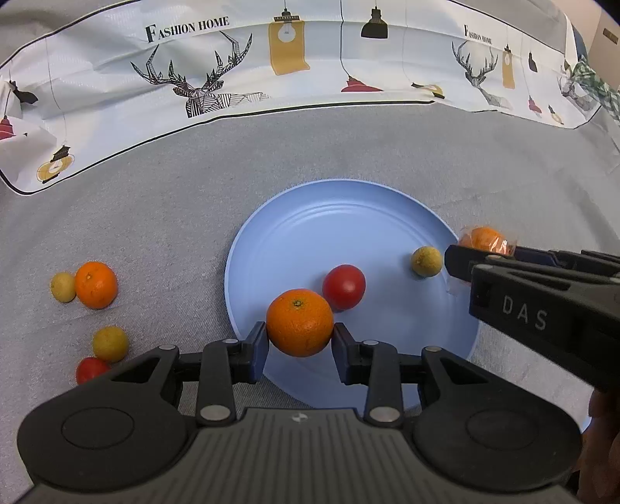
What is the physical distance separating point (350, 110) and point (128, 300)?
0.353m

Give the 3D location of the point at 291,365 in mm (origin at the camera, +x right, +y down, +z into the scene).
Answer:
(-8, 70, 180)

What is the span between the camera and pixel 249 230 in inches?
8.59

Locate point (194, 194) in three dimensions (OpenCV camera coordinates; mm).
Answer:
(-106, -62, 260)

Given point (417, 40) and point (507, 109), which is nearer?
point (417, 40)

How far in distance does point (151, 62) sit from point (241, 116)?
0.604ft

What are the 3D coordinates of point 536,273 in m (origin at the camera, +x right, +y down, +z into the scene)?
(0.087, 0.005, 0.081)

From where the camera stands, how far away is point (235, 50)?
1.150ft

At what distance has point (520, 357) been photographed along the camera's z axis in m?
0.188

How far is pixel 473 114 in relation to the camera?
0.413 m

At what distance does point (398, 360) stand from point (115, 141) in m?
0.401

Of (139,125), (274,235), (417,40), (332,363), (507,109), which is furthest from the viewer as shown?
(507,109)

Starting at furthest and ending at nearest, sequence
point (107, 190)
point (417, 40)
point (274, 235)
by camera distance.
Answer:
point (417, 40), point (107, 190), point (274, 235)

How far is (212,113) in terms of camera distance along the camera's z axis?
32.1cm

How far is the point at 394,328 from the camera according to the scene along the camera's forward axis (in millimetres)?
203

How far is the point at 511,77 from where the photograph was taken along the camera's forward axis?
0.509m

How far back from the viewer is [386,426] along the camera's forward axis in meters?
0.056

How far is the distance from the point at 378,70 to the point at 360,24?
0.321ft

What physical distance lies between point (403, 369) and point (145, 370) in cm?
8.6

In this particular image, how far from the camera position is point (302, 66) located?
401 mm

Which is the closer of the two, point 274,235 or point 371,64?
point 274,235

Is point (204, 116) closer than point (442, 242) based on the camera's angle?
No

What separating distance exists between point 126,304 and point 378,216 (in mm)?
230
